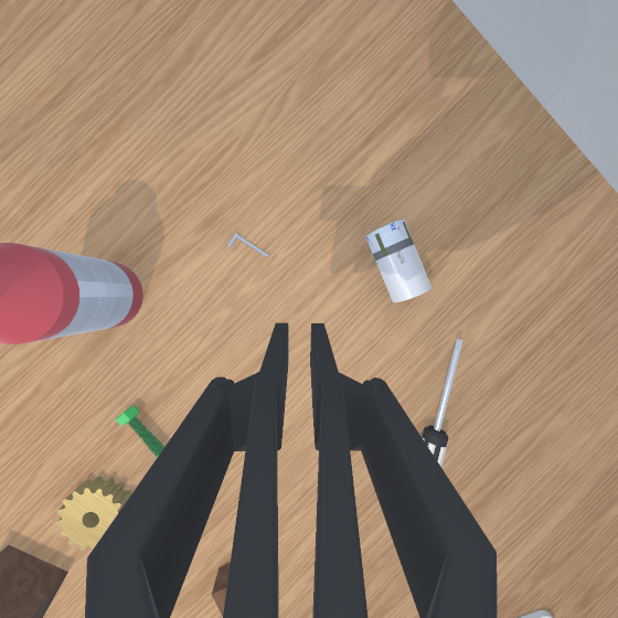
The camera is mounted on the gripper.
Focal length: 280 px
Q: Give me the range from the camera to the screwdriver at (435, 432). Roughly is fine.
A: 24 cm
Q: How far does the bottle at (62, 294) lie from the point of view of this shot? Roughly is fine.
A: 16 cm
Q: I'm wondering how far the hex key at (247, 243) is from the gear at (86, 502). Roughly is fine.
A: 25 cm
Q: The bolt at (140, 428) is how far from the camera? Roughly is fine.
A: 23 cm
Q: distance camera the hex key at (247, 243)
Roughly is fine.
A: 24 cm
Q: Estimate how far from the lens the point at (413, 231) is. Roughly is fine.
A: 25 cm
